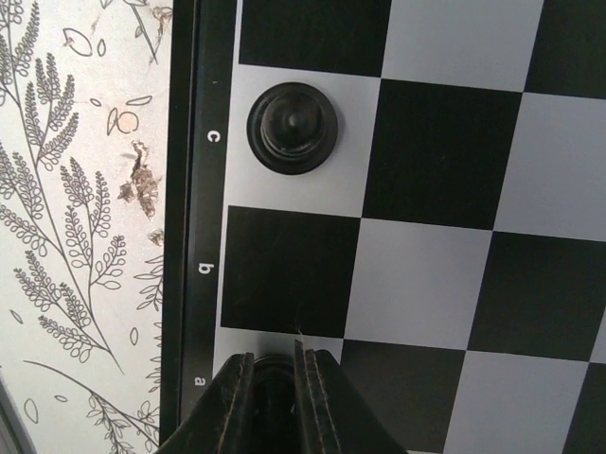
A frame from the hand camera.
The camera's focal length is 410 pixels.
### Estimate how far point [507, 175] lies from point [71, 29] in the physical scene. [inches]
The actual distance between point [71, 29] and point [507, 175] is close to 4.5 inches.

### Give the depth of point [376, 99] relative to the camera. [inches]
From where the picture was taken, point [376, 99] is about 3.7 inches away.

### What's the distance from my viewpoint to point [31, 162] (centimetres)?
From where the picture was taken, point [31, 162] is about 10.8 centimetres away.

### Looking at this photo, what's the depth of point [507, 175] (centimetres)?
Measured from the camera, point [507, 175] is 9.8 centimetres away.

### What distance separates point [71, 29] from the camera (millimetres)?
The z-distance from the camera to point [71, 29] is 101 millimetres.

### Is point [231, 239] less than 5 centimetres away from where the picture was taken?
No.

